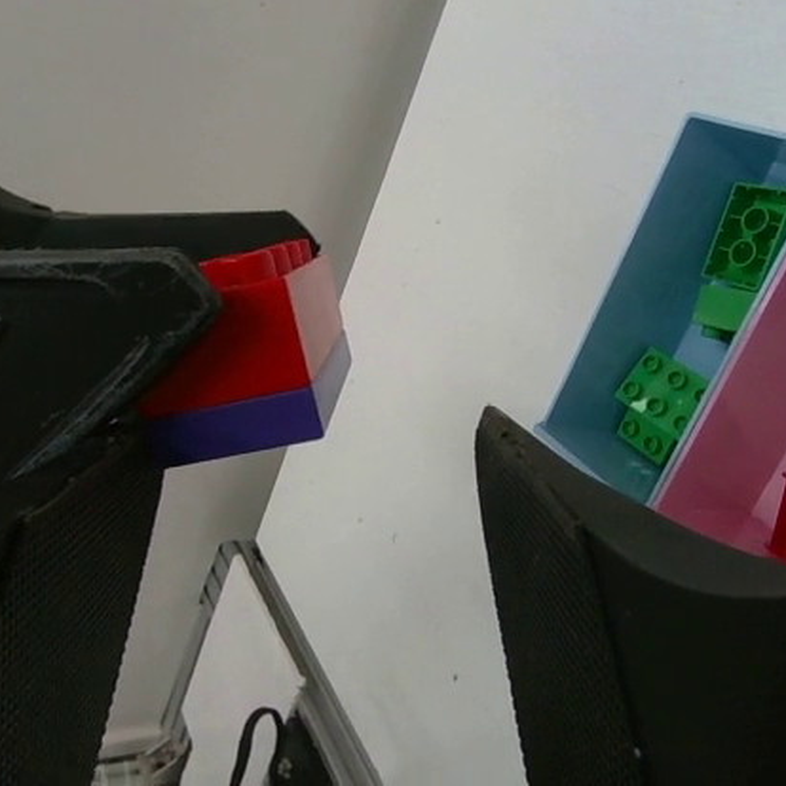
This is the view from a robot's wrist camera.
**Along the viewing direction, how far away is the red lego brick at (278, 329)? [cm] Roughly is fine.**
Its depth is about 13cm.

